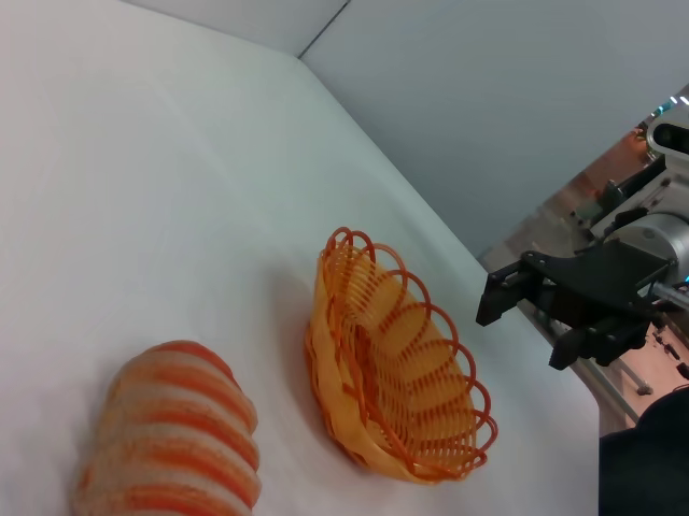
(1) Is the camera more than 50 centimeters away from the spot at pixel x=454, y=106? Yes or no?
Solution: yes
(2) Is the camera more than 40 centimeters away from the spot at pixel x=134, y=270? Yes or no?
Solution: no
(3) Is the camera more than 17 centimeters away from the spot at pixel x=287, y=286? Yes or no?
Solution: yes
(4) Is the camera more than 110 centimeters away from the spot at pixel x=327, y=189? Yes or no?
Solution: no
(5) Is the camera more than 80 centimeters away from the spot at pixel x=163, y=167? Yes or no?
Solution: no
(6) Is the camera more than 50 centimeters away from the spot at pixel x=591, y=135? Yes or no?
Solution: yes
